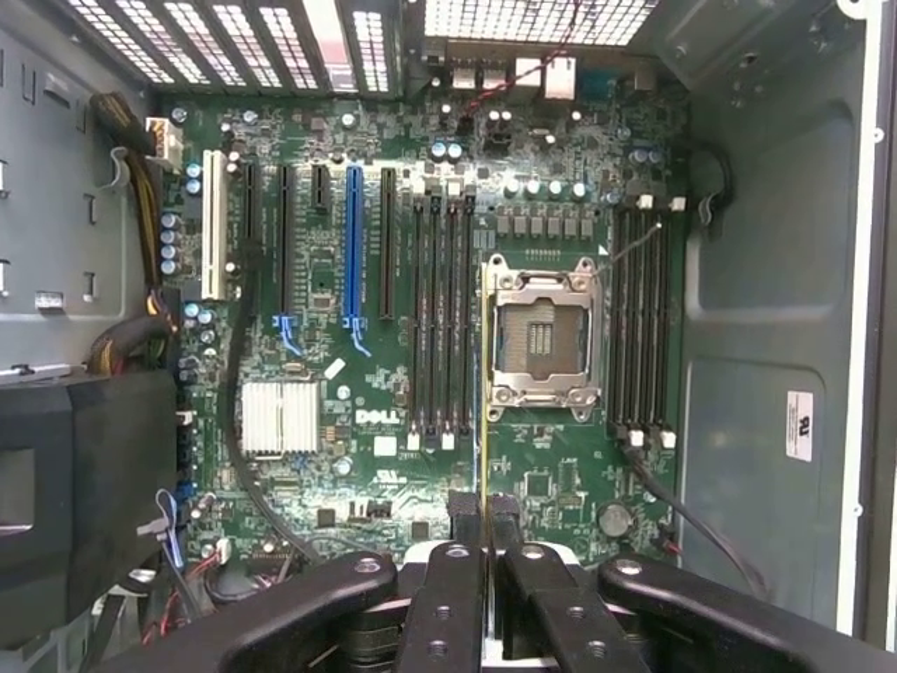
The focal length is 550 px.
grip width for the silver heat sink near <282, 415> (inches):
2
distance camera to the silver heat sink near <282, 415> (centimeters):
33
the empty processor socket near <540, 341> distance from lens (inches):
14
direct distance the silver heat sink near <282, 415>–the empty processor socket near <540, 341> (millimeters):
164
